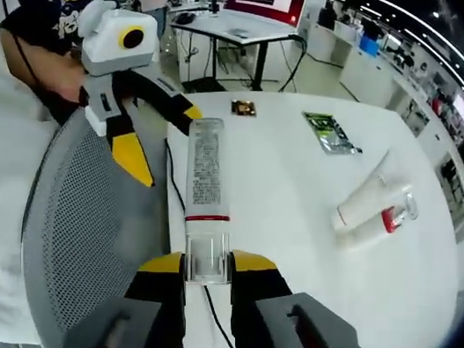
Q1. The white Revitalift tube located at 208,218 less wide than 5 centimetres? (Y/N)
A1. Y

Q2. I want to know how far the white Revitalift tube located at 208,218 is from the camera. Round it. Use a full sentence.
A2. Along the camera's viewing axis, the white Revitalift tube located at 208,218 is 11 centimetres out.

